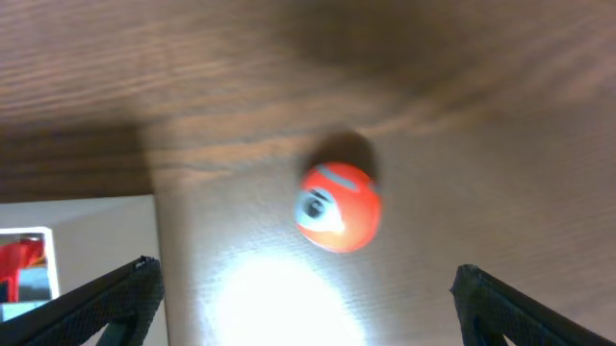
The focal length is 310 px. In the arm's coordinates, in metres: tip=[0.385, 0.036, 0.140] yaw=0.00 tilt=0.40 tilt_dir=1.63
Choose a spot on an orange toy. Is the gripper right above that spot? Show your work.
Orange toy: pixel (339, 203)
Where the gripper would land: (309, 223)
Offset right in the picture ≈ 0.018 m
Offset up in the picture ≈ 0.013 m
Picture right, in the arm's axes = (cos(yaw), sin(yaw)) = (cos(0.00), sin(0.00)) = (1.000, 0.000)
Picture up, in the arm's axes = (-sin(yaw), cos(yaw)) = (0.000, 1.000)
Move = offset right × picture right + offset up × picture up = 0.018 × (1.000, 0.000) + 0.013 × (0.000, 1.000) = (0.018, 0.013) m
Goal = tip + move = (0.385, 0.036) + (0.018, 0.013) = (0.403, 0.049) m
Length of the move = √(0.018² + 0.013²) = 0.022 m
Lined up (within 0.02 m)? 0.022 ≥ 0.02, so no
